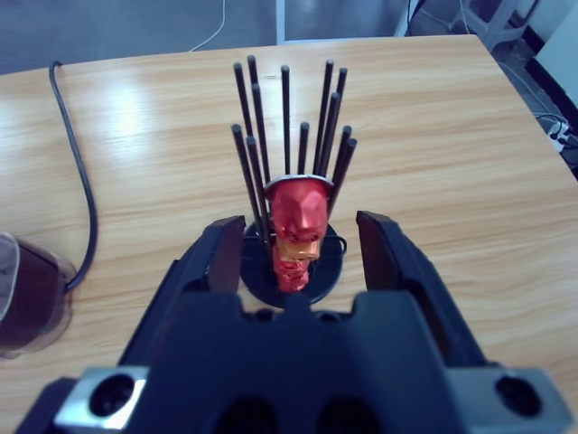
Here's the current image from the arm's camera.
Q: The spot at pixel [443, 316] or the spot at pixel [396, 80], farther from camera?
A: the spot at pixel [396, 80]
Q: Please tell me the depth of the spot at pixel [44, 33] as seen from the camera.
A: about 161.2 cm
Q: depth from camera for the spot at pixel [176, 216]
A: about 30.4 cm
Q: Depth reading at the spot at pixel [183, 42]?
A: about 161.2 cm
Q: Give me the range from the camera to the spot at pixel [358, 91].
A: about 39.9 cm
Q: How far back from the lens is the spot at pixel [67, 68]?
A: about 39.5 cm
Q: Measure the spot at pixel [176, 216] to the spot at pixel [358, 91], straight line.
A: about 31.1 cm
